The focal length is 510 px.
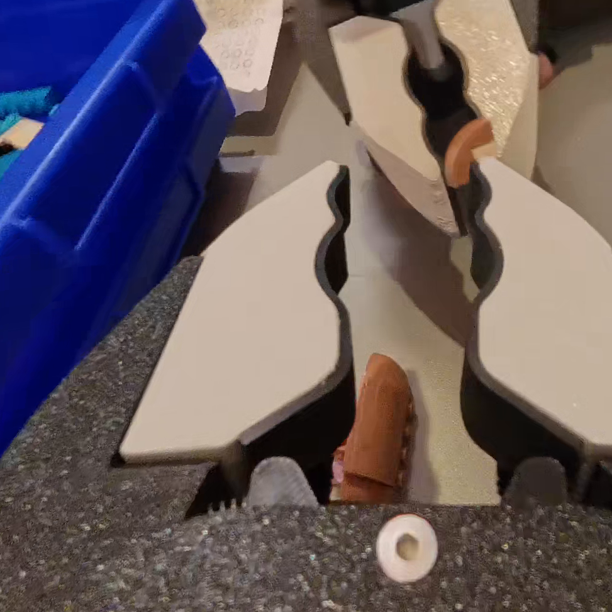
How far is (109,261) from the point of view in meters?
0.212

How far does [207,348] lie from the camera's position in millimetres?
83

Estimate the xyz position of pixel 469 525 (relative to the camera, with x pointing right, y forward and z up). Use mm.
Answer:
(18, 55, -22)

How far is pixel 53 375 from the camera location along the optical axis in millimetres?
194

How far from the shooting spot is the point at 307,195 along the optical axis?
0.361 ft

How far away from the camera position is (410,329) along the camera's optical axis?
22.2 cm

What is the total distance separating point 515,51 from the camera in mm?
146

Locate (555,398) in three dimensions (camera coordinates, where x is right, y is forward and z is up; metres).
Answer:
(0.034, 0.066, -0.012)

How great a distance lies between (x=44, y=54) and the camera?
27.2cm

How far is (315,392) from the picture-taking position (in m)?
0.074

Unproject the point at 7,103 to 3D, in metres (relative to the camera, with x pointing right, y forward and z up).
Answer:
(-0.150, 0.288, 0.110)

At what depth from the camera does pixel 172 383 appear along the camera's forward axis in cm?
8.0
